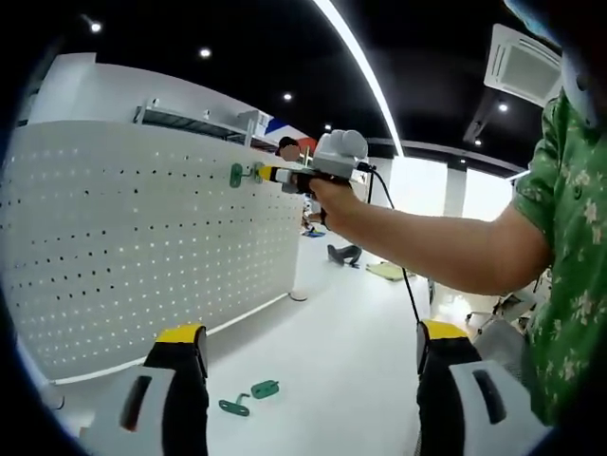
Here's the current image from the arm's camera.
Question: Less than 60 inches from the camera: is that where the spot at pixel (x=333, y=103) is? Write 1 for yes and 0 for no.
Answer: 0

Question: Point to a green hook, then give the depth in inches. If it isn't there, say None.
Answer: (x=237, y=175), 13.3 inches

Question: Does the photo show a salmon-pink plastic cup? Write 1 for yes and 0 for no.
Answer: 0

Question: Locate the white pegboard with one point. If it isn't there, say None.
Answer: (x=142, y=247)

